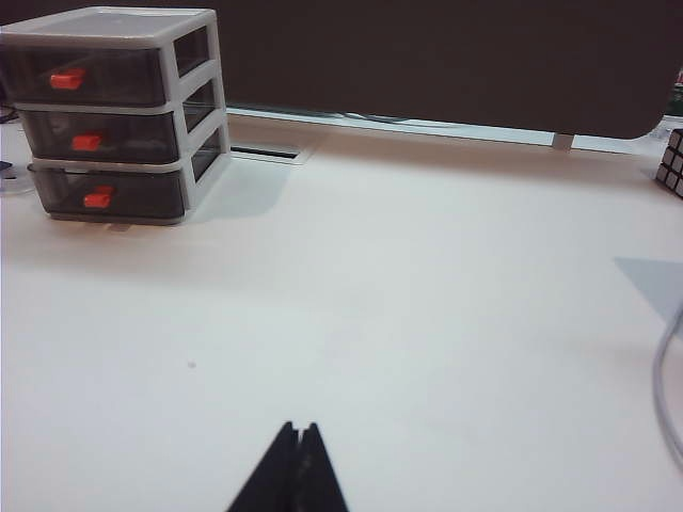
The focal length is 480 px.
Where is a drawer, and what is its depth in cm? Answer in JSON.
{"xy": [60, 136], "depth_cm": 40.8}
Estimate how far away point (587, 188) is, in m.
0.542
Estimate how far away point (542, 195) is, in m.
0.522
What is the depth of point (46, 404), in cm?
27.1
